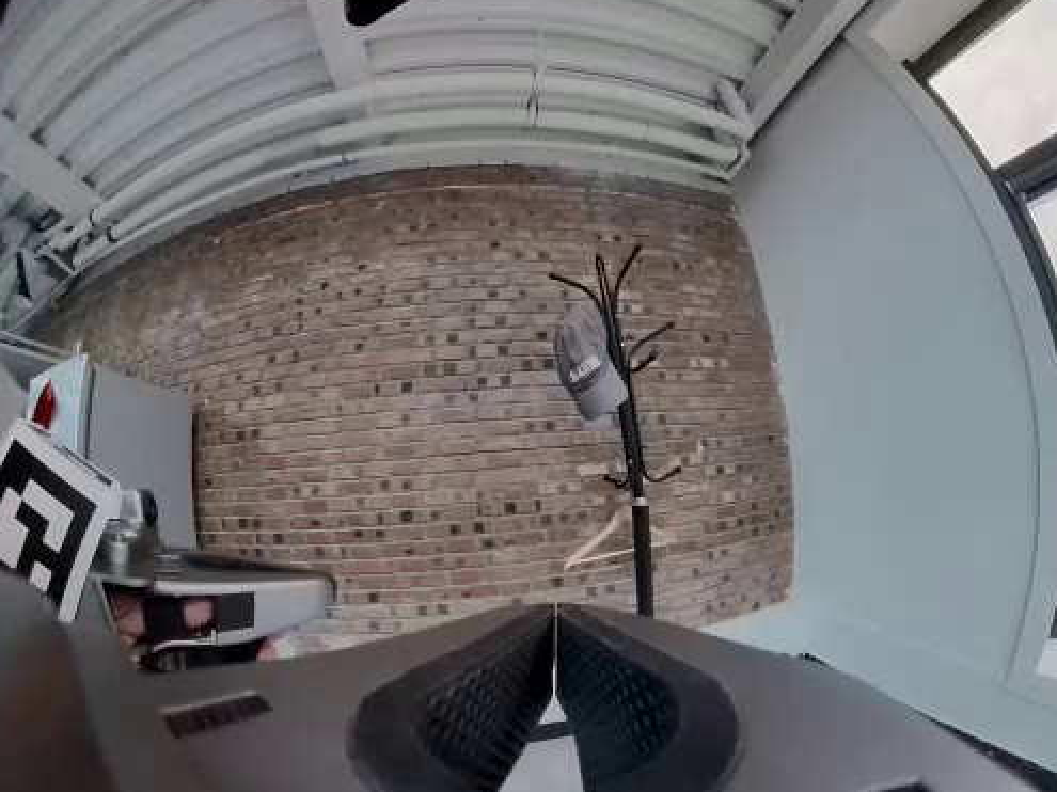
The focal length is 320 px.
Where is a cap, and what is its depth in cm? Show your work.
Position in the image: (590, 376)
Edge pixels: (568, 314), (604, 414)
Span in pixels = √((604 - 568)² + (414 - 314)²) = 106 px
Physical span ≈ 26.0 cm
Distance from the camera = focal length × physical span / span in pixels = 320 × 26.0 / 106 = 78.5 cm
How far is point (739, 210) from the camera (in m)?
1.519
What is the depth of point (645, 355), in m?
1.331
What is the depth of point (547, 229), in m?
1.305
